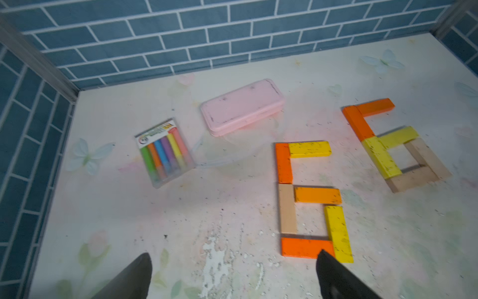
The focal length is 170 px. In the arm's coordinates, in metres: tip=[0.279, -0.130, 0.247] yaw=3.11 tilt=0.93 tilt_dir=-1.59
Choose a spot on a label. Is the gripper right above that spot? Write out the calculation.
Label: pixel (155, 132)
Spot straight below the gripper: (235, 250)
Offset right in the image ~ -0.194 m
Offset up in the image ~ 0.238 m
Image right, in the arm's axes = (cos(yaw), sin(yaw)) = (cos(3.11), sin(3.11)) = (-1.000, 0.032)
Image up, in the arm's axes = (-sin(yaw), cos(yaw)) = (-0.032, -1.000)
Move = offset right * image right + offset up * image up = -0.194 * (-1.000, 0.032) + 0.238 * (-0.032, -1.000) = (0.186, -0.244) m
Goal = tip + move = (0.279, -0.130) + (0.186, -0.244) = (0.465, -0.374) m
Length of the move = sqrt(0.186**2 + (-0.244)**2) = 0.307 m
Lined up (within 0.02 m)? 0.307 >= 0.02, so no
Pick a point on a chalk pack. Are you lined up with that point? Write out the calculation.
Chalk pack: pixel (165, 155)
Spot straight below the gripper: (235, 250)
Offset right in the image ~ -0.157 m
Offset up in the image ~ 0.179 m
Image right, in the arm's axes = (cos(yaw), sin(yaw)) = (cos(3.11), sin(3.11)) = (-1.000, 0.032)
Image up, in the arm's axes = (-sin(yaw), cos(yaw)) = (-0.032, -1.000)
Move = offset right * image right + offset up * image up = -0.157 * (-1.000, 0.032) + 0.179 * (-0.032, -1.000) = (0.151, -0.184) m
Goal = tip + move = (0.279, -0.130) + (0.151, -0.184) = (0.430, -0.314) m
Length of the move = sqrt(0.151**2 + (-0.184)**2) = 0.238 m
Lined up (within 0.02 m)? 0.238 >= 0.02, so no
